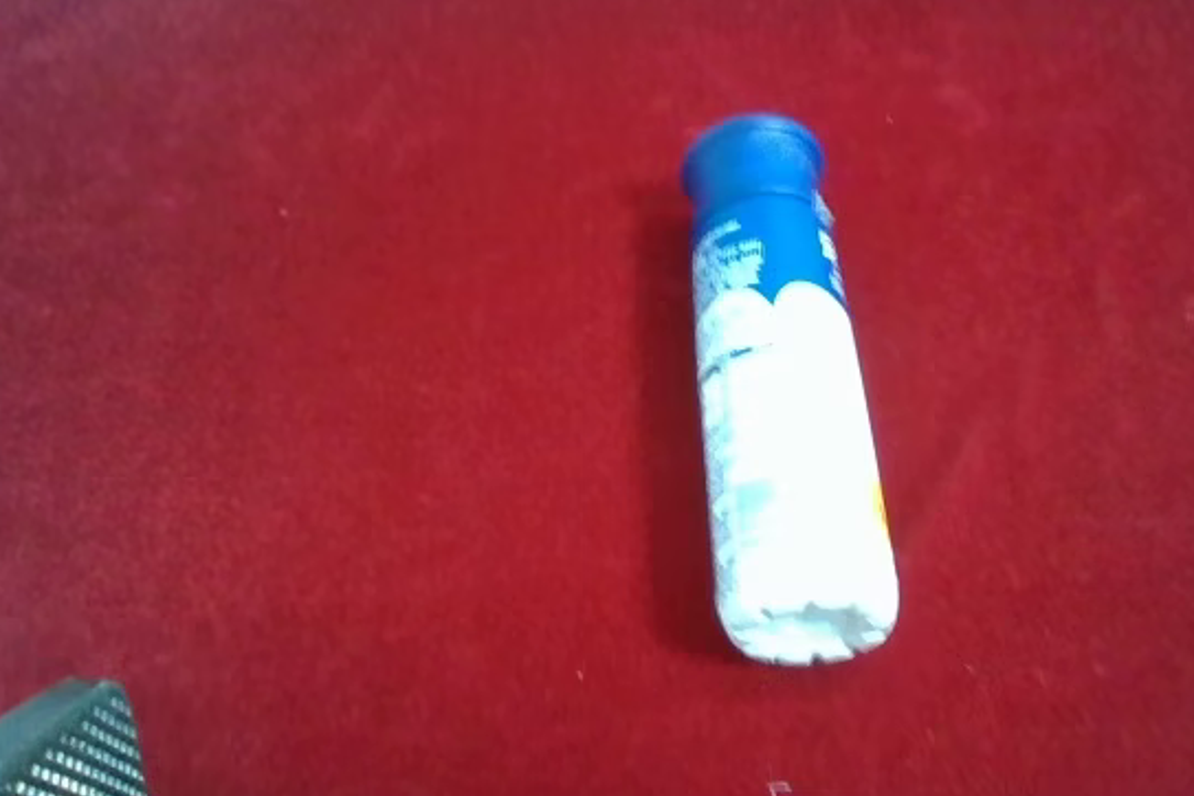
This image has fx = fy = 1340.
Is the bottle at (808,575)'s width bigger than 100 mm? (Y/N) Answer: N
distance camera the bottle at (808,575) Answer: 35.6 cm
